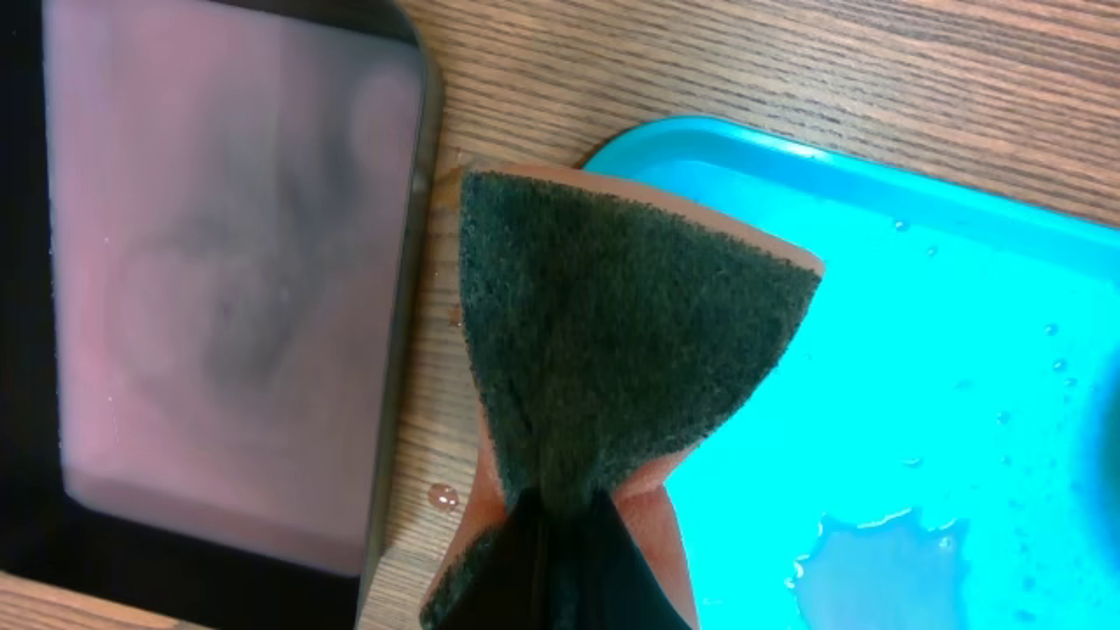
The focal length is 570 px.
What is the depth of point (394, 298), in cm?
24.3
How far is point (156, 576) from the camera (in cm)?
27.0
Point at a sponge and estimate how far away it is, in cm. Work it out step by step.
Pixel: (636, 300)
Edge pixels: (468, 349), (783, 349)
Size in the image = 783 - 468 = 315 px
Real size ≈ 5.3 cm
Distance = focal length * real size / size in the image = 570 * 5.3 / 315 = 9.6 cm
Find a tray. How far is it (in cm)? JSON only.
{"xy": [896, 497], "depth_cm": 24.2}
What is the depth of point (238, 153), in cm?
23.9
